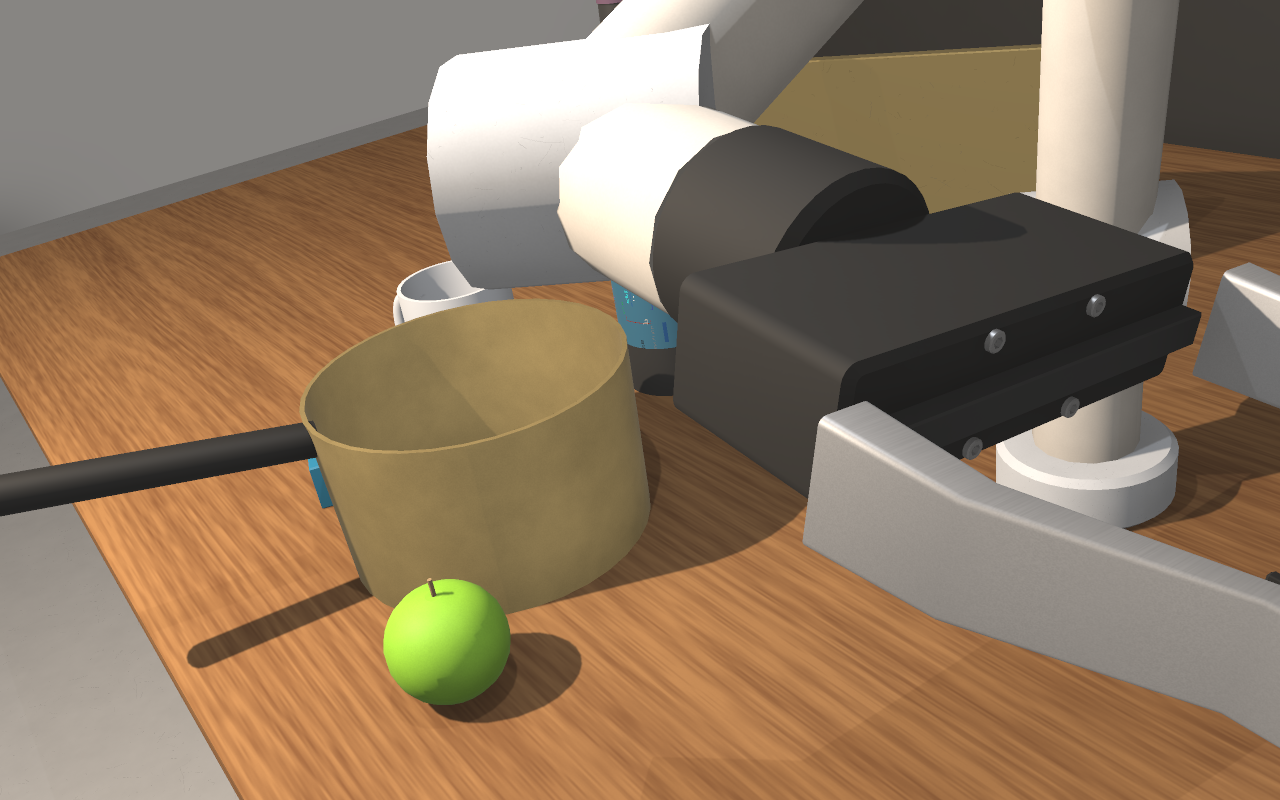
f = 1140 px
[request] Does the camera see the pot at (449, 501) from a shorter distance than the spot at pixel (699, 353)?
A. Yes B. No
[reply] B.
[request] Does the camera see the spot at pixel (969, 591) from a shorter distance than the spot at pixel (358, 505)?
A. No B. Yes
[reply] B.
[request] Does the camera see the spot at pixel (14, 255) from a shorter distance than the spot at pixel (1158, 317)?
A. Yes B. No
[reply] B.
